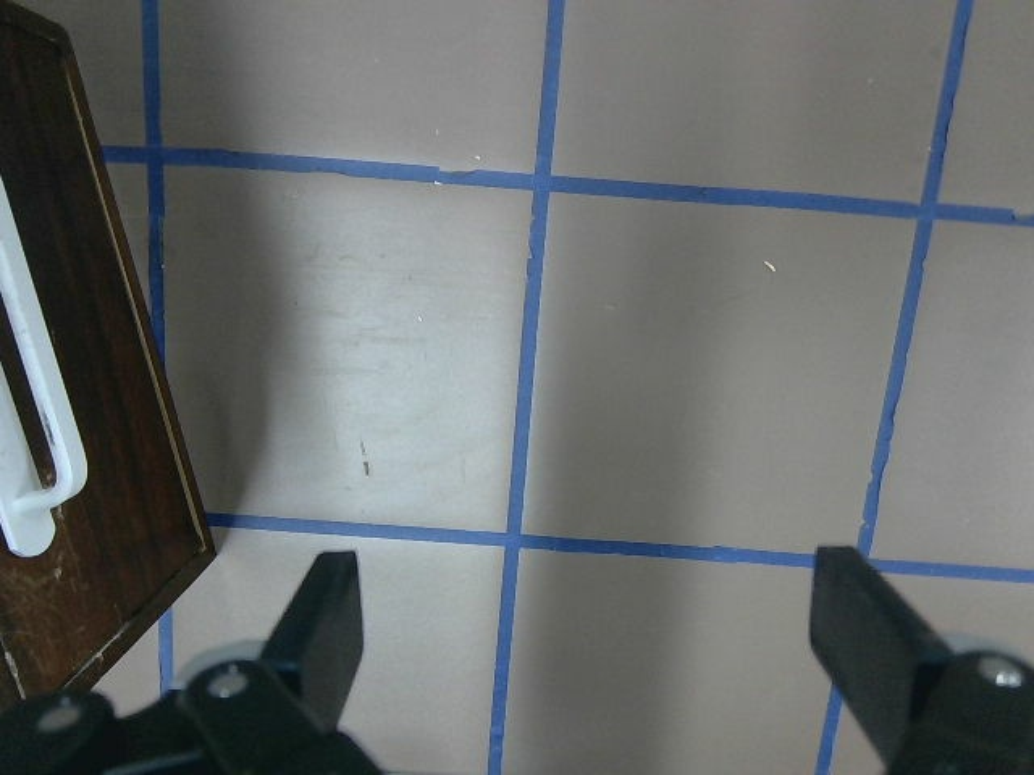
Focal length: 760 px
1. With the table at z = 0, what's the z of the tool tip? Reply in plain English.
The tips are 33.3cm up.
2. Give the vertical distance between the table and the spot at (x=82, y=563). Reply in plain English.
It's 12.9cm up.
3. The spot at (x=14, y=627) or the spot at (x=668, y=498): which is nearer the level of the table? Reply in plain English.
The spot at (x=668, y=498) is lower.
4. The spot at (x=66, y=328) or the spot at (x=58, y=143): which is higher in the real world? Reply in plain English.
It's the spot at (x=66, y=328).
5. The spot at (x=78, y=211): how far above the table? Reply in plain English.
It's 4.2cm up.
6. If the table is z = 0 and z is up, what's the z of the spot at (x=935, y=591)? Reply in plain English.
Its height is 0.0cm.
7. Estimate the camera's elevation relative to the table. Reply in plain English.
It's 48.0cm up.
